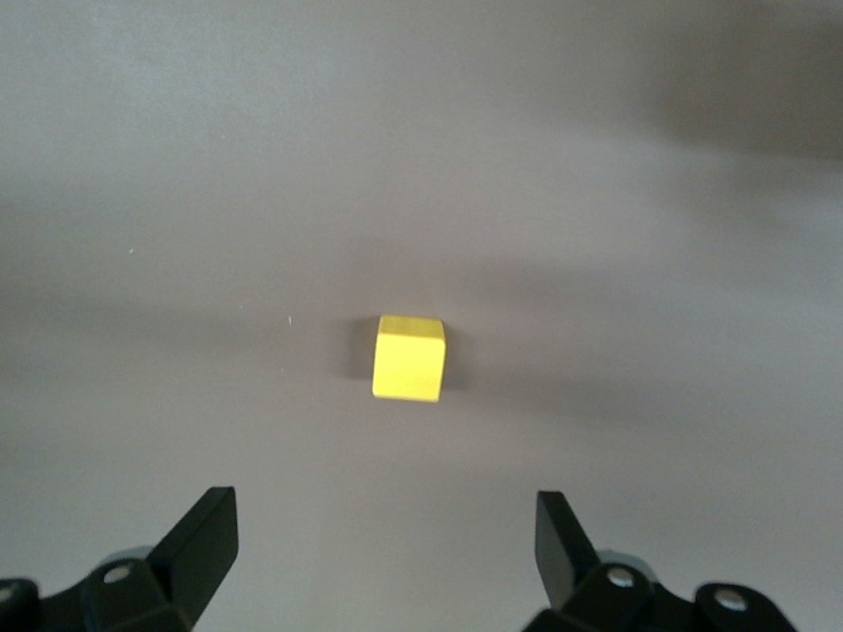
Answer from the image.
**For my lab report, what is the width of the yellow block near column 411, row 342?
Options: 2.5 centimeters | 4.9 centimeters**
4.9 centimeters

